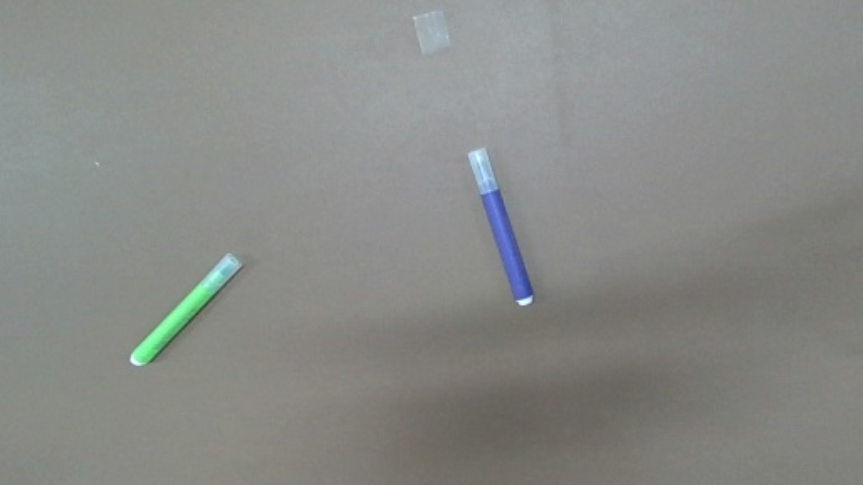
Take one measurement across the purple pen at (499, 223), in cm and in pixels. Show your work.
True span ~ 13.2 cm
Opposite edges: (475, 150), (527, 304)
Span in the image = sqrt((527 - 475)**2 + (304 - 150)**2) = 163 px
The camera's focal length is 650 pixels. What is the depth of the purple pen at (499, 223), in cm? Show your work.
Depth = focal length * true span / span in the image = 650 * 13.2 / 163 = 52.6 cm
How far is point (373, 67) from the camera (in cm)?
52.1
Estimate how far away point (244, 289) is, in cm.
55.6
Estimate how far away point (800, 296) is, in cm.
53.3
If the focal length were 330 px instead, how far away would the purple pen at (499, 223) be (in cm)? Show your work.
Depth = focal length * true span / span in the image = 330 * 13.2 / 163 = 26.7 cm
